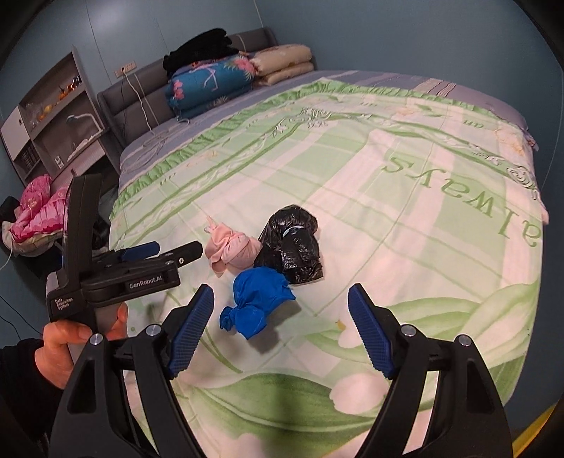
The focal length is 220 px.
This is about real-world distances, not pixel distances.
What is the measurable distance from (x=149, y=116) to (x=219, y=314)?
1875mm

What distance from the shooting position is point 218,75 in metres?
1.125

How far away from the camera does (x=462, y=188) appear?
0.262 meters

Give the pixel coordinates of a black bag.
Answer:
(294, 243)

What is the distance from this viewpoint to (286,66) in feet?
4.627

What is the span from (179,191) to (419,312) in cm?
55.1

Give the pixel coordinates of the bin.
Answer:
(535, 426)

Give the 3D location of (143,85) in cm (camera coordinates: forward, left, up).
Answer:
(124.4, 115.8, 120.9)

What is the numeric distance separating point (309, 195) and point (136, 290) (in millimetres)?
294

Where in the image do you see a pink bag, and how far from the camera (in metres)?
(232,248), 0.262 metres

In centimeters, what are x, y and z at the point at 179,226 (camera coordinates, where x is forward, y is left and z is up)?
(39.7, 20.3, 0.4)

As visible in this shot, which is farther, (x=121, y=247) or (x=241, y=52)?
(x=241, y=52)

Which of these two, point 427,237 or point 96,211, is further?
point 427,237

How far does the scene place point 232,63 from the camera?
1.153 meters

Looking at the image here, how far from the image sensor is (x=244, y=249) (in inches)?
10.52

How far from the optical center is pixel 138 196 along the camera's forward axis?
0.587 meters

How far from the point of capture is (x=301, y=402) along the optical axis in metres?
0.152

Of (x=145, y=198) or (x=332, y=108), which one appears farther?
(x=332, y=108)

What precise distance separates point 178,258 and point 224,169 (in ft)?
1.291

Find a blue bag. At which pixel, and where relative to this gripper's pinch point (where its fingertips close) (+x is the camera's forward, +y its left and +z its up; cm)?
[259, 299], offset (8.1, 2.4, -3.5)

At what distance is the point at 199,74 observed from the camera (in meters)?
1.073
